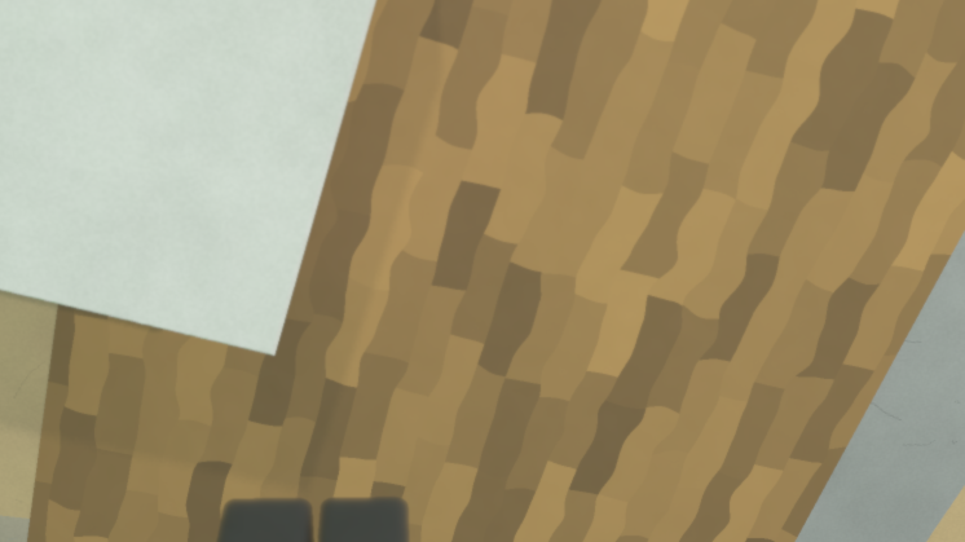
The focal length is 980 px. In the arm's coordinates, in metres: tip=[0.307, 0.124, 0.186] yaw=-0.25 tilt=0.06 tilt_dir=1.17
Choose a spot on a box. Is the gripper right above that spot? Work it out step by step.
Box: at (130, 117)
Going straight down, the gripper lands at: (351, 114)
Error right in the picture ≈ -0.041 m
Error up in the picture ≈ 0.012 m
Picture right, in the arm's axes = (cos(yaw), sin(yaw)) = (cos(-0.25), sin(-0.25)) = (0.969, -0.247)
Picture up, in the arm's axes = (-sin(yaw), cos(yaw)) = (0.247, 0.969)
Move = error right × picture right + error up × picture up = -0.041 × (0.969, -0.247) + 0.012 × (0.247, 0.969) = (-0.037, 0.022) m
New position = tip + move = (0.307, 0.124) + (-0.037, 0.022) = (0.270, 0.146) m
Length of the move = √((-0.037)² + 0.022²) = 0.043 m
Lined up (within 0.02 m)? 0.043 ≥ 0.02, so no
